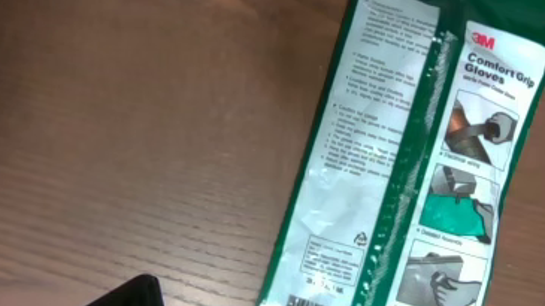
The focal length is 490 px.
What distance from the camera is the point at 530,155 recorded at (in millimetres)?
299

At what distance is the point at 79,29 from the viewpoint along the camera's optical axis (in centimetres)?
30.4

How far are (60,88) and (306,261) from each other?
176 mm

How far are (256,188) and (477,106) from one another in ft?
0.475

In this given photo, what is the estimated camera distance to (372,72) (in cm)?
28.9

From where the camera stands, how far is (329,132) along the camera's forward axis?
0.291m

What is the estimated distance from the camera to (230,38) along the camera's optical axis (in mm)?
302

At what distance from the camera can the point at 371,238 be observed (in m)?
0.287

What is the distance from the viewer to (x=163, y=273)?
0.305 meters

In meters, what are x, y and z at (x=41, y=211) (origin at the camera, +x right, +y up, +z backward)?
(-0.130, -0.033, -0.306)

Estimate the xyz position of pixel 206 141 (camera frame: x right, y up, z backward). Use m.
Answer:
(-0.038, 0.007, -0.303)

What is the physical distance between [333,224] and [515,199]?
123 mm

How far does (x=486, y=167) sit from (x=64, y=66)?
25.8 centimetres

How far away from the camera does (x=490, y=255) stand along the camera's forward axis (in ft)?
0.933

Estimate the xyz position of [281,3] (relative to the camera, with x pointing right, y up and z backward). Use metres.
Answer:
(0.006, 0.093, -0.301)

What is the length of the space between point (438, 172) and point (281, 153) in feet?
0.316

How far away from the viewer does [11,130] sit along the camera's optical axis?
30.5 cm

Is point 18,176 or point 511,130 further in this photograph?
point 18,176

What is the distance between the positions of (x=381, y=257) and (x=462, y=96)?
11.0 centimetres
